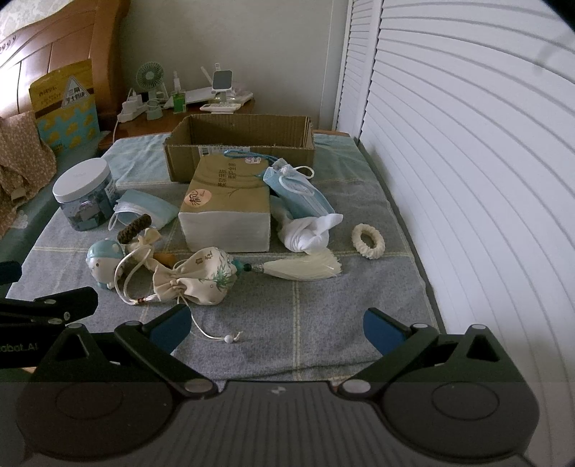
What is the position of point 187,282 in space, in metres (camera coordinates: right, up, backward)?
(-0.084, -0.033, -0.235)

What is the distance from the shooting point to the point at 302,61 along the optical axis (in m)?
0.852

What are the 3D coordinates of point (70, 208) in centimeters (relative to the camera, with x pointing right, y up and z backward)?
(-29.4, 5.4, -29.3)

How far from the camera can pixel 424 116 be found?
0.946 feet

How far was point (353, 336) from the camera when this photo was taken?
0.233 meters

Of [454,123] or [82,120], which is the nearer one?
[454,123]

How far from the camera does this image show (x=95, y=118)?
741mm

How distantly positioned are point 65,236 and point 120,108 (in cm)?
76.1

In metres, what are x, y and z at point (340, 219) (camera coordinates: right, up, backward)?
(0.067, 0.029, -0.282)

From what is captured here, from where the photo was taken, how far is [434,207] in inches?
11.16

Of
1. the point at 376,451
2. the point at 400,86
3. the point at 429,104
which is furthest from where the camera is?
the point at 400,86

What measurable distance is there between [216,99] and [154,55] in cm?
37.2

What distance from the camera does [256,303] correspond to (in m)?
0.258

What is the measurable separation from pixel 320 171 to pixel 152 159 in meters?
0.319

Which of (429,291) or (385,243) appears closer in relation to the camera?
(429,291)

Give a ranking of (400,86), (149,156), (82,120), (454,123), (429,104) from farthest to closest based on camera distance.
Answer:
(82,120) > (149,156) > (400,86) > (429,104) > (454,123)

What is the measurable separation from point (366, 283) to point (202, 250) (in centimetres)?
17.6

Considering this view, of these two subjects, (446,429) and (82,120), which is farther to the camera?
(82,120)

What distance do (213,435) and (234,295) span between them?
225 mm

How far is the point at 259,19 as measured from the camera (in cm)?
72.3

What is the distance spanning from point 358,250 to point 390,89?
313 millimetres

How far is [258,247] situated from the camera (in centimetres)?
29.6

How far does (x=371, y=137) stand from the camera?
496 millimetres
